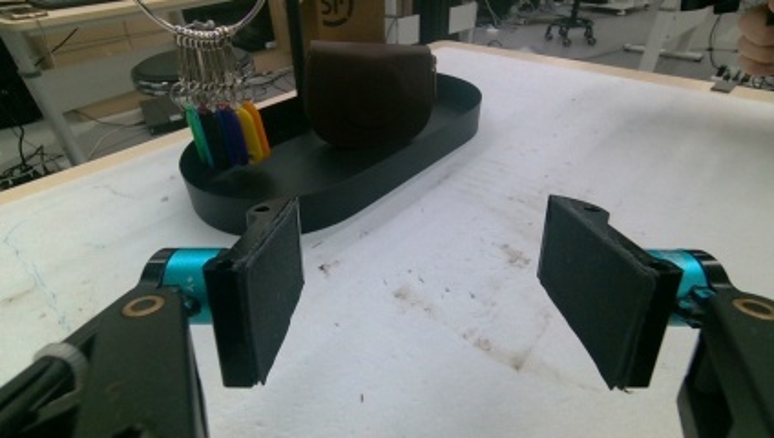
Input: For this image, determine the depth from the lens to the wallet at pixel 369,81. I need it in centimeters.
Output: 31 cm
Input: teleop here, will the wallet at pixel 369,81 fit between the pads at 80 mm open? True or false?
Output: False
